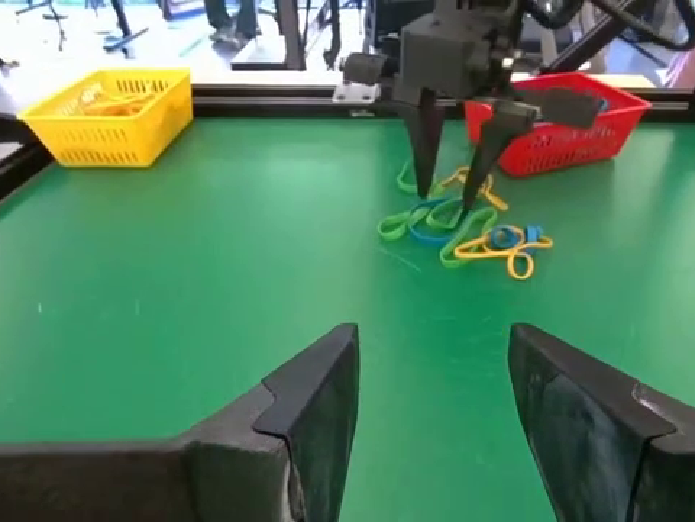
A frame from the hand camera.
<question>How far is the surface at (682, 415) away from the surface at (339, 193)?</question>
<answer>Roughly 38.0cm</answer>
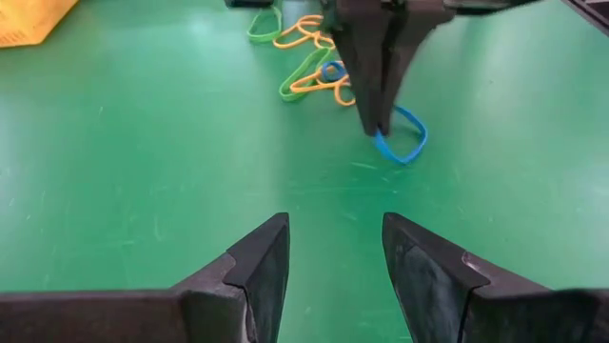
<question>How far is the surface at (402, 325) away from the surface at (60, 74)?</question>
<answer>Roughly 39.1cm</answer>
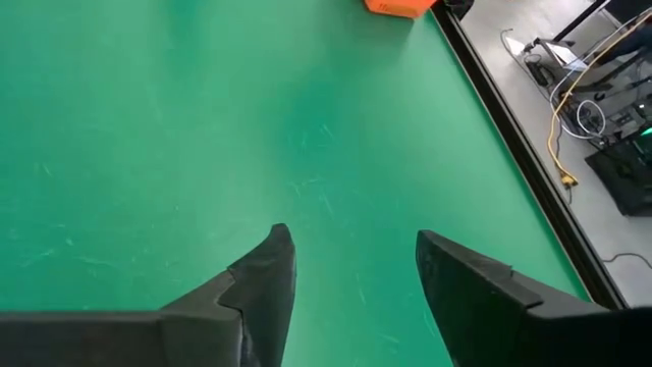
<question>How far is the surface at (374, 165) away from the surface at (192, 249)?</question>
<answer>Roughly 18.3cm</answer>
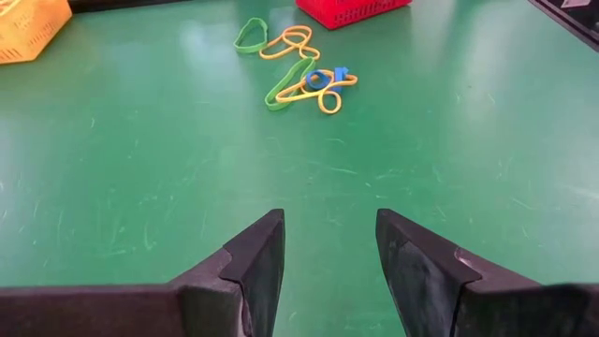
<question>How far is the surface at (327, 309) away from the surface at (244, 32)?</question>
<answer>Roughly 32.6cm</answer>
